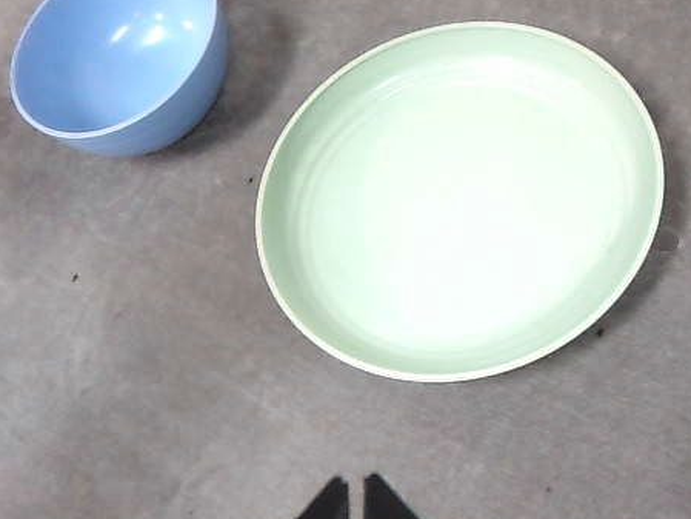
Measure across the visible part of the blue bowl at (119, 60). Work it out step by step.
Actual span: about 13.2 cm
Edge pixels: (13, 60), (225, 60)
Span in the image = 225 - 13 = 212 px
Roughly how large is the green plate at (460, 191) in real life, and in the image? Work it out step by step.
Actual span: about 19.9 cm
Edge pixels: (273, 294), (644, 109)
Span in the image = sqrt((644 - 273)^2 + (294 - 109)^2) = 415 px
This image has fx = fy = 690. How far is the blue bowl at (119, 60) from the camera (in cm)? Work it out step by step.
Distance from the camera = focal length * actual span / span in the image = 690 * 13.2 / 212 = 43.0 cm
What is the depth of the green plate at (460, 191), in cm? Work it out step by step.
Distance from the camera = focal length * actual span / span in the image = 690 * 19.9 / 415 = 33.1 cm
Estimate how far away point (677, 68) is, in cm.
36.1
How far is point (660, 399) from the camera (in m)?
0.308
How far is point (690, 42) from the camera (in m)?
0.364
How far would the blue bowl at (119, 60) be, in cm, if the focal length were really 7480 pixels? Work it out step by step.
Distance from the camera = focal length * actual span / span in the image = 7480 * 13.2 / 212 = 465.7 cm
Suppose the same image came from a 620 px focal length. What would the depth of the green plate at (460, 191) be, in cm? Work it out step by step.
Distance from the camera = focal length * actual span / span in the image = 620 * 19.9 / 415 = 29.7 cm
